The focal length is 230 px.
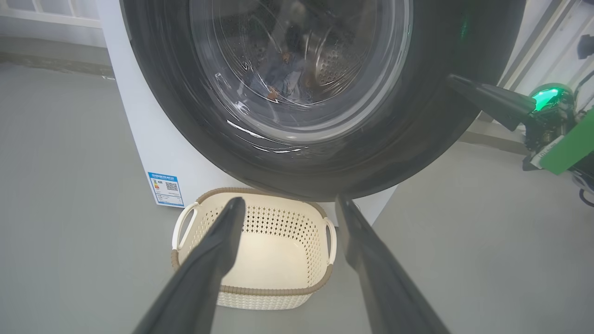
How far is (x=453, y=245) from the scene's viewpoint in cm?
65.2

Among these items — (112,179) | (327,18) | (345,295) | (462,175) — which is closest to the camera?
(327,18)

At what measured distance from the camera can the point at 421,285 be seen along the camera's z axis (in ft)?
1.731

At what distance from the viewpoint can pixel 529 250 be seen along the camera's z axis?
683mm

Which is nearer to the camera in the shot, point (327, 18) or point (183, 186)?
point (327, 18)

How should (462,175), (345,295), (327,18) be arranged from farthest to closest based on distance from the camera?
1. (462,175)
2. (345,295)
3. (327,18)

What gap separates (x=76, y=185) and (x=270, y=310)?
0.614 m

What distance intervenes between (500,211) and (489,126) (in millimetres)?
760

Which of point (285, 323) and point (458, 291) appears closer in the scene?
point (285, 323)

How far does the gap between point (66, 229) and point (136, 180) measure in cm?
19.4

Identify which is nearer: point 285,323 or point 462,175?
point 285,323

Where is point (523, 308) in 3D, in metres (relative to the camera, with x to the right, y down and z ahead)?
(0.561, 0.358, 0.521)

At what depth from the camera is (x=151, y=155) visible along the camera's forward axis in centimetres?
46.8

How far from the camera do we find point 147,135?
17.16 inches

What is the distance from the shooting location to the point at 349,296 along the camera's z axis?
19.18 inches

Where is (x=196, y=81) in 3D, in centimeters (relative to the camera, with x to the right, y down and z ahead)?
(-16.1, -13.2, 35.8)

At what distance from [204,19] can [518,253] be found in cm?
101.8

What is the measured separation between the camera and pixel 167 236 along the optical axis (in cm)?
53.0

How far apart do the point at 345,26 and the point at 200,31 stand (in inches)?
8.93

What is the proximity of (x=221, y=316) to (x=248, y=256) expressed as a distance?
0.433 feet

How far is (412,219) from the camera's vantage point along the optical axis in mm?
708

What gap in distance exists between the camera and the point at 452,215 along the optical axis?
2.471 feet

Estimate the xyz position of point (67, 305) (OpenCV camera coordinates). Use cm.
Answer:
(-42.1, 26.1, 38.6)
